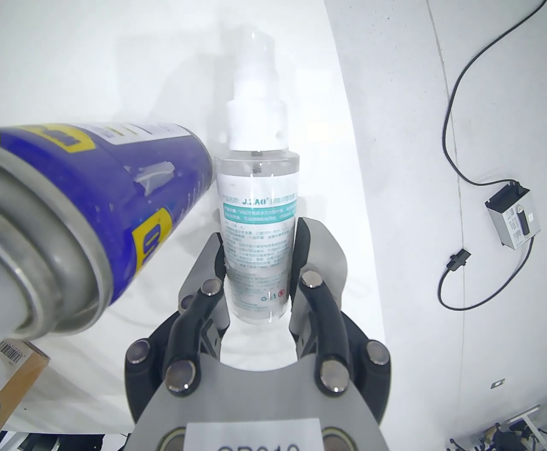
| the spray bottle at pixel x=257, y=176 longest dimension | 144 mm |
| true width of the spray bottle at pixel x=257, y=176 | 36 mm |
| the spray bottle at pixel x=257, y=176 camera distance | 83 mm |
